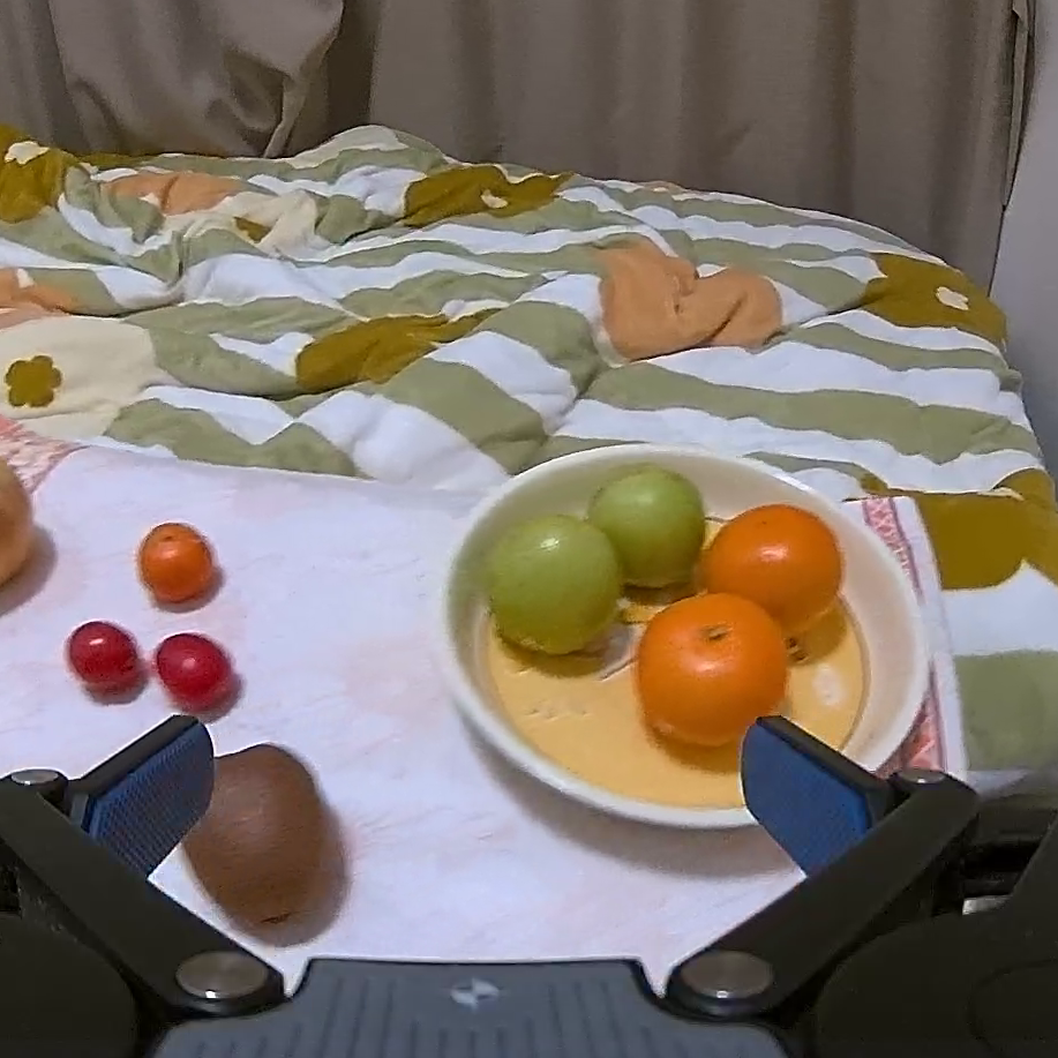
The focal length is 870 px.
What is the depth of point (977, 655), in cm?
47.4
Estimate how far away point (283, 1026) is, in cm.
5.1
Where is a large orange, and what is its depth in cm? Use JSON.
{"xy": [712, 652], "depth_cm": 29.3}
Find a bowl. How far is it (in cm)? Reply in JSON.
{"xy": [878, 595], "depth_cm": 34.2}
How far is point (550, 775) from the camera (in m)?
0.27
